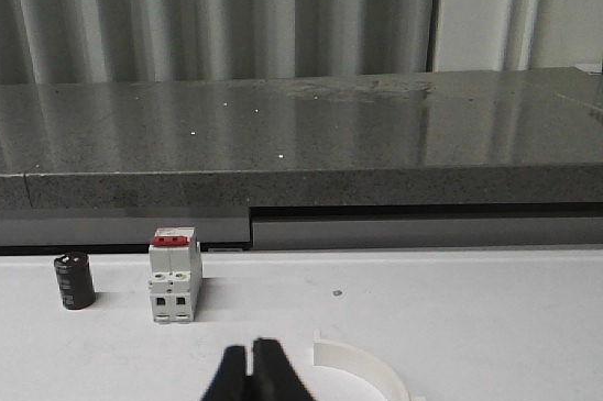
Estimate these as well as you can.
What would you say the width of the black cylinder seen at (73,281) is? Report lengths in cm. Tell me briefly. The physical width of the black cylinder seen at (73,281) comes out to 2.9 cm.
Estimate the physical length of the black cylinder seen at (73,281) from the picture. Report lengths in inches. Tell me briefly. End to end, the black cylinder seen at (73,281) spans about 2.1 in.
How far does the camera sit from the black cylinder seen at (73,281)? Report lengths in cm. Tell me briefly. The camera sees the black cylinder seen at (73,281) at a depth of 49.2 cm.
